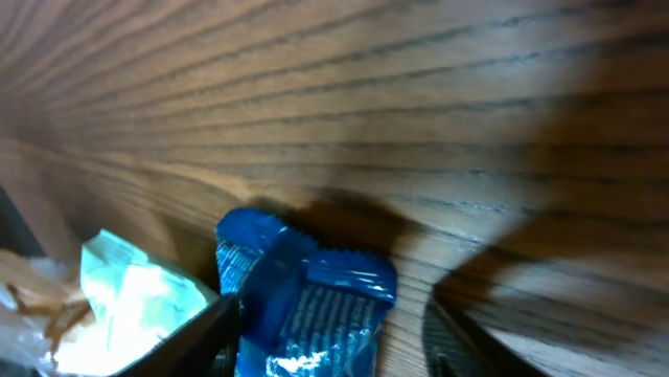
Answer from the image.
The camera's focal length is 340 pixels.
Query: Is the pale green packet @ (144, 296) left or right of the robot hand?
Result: left
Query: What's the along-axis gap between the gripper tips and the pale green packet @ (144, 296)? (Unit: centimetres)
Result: 2.8 cm
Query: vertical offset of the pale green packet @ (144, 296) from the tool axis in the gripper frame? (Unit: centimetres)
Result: down 2.1 cm
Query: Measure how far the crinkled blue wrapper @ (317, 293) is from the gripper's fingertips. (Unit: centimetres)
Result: 0.9 cm
